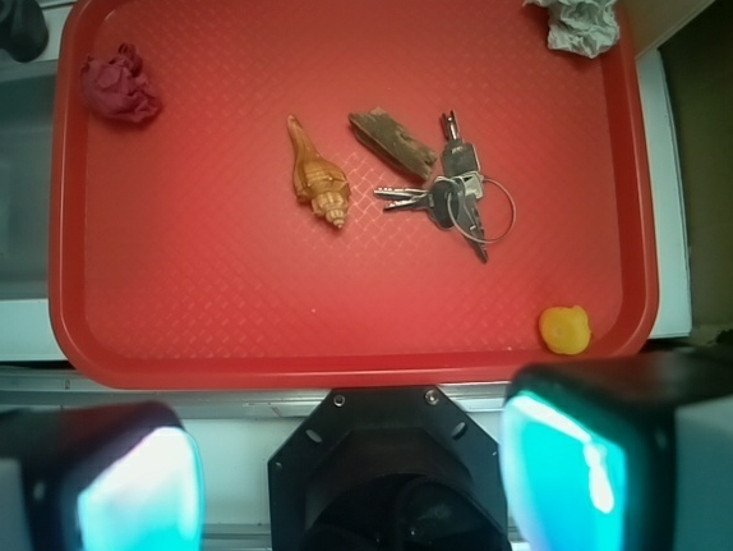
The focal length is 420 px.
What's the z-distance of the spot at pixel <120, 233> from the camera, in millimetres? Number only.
272

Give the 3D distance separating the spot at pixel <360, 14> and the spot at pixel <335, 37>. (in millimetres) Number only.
25

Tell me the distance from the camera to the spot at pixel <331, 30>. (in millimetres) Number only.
287

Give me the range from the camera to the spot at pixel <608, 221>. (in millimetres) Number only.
288

